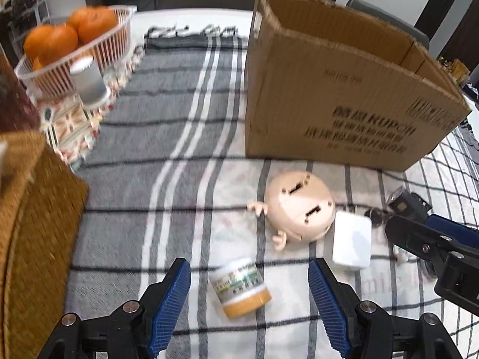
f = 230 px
The distance from the camera to the small jar at (239, 287) is 16.2 cm.
Width-wise, the small jar at (239, 287) comes in at 3.8 cm.
